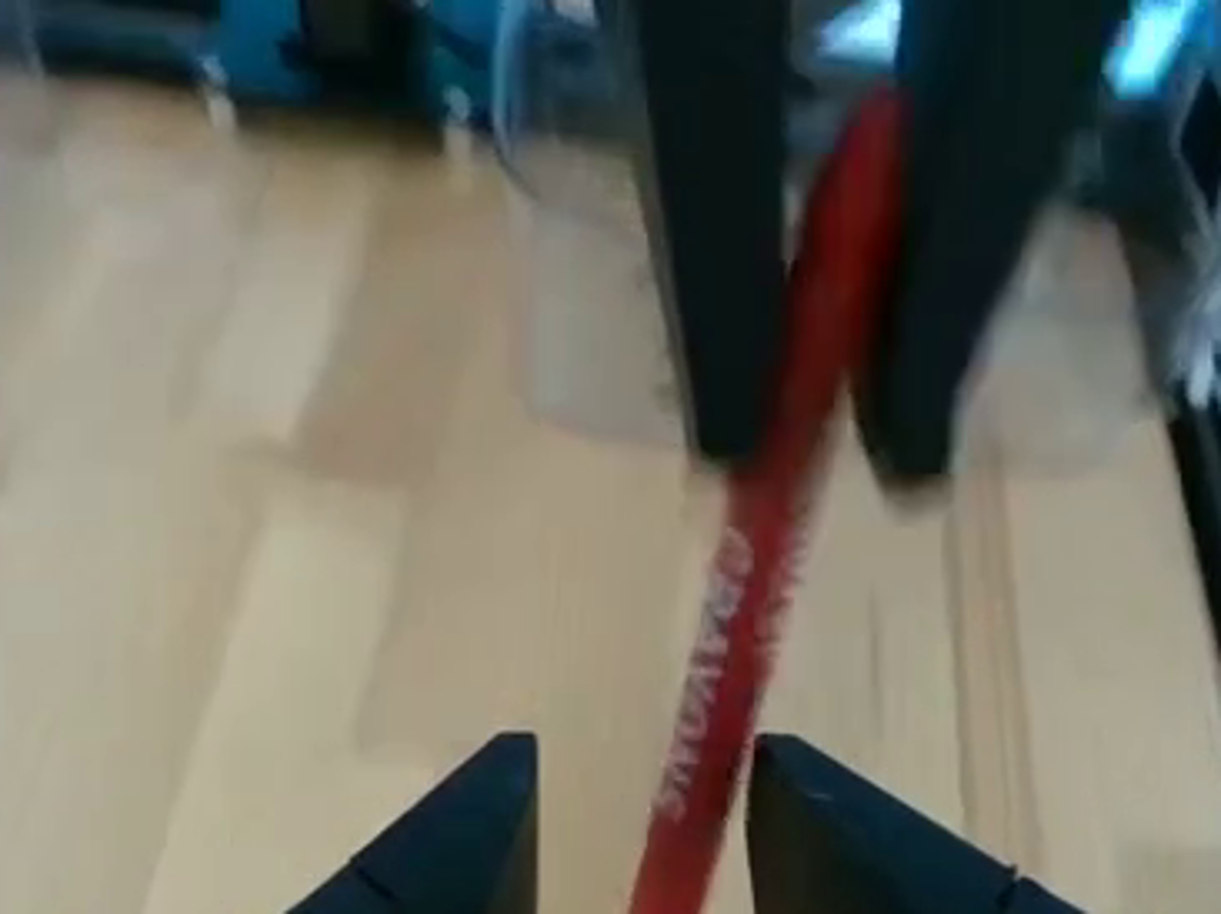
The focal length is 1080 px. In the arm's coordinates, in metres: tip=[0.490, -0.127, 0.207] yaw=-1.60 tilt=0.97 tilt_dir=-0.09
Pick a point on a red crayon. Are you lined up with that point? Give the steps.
Red crayon: at (738, 595)
Spot straight below the gripper: (650, 793)
Gap right in the picture ~ 0.005 m
Gap up in the picture ~ 0.009 m
Picture right, in the arm's axes = (cos(yaw), sin(yaw)) = (cos(-1.60), sin(-1.60)) = (-0.029, -1.000)
Picture up, in the arm's axes = (-sin(yaw), cos(yaw)) = (1.000, -0.029)
Move = gap right * picture right + gap up * picture up = 0.005 * (-0.029, -1.000) + 0.009 * (1.000, -0.029) = (0.009, -0.005) m
Goal = tip + move = (0.490, -0.127) + (0.009, -0.005) = (0.499, -0.132) m
Distance to move = sqrt(0.009**2 + (-0.005)**2) = 0.010 m
Lined up (within 0.02 m)? 0.010 < 0.02, so yes
